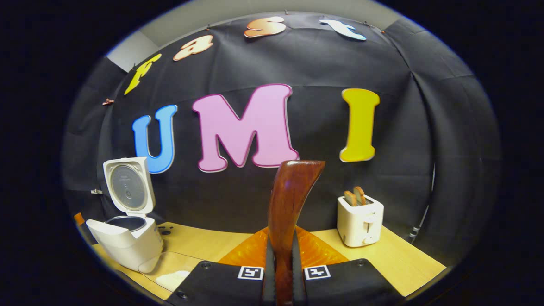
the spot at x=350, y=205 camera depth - 17 inches.
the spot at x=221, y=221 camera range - 22 inches.
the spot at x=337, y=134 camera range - 19 inches.
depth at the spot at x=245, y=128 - 19 inches.
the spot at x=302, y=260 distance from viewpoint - 3 inches.
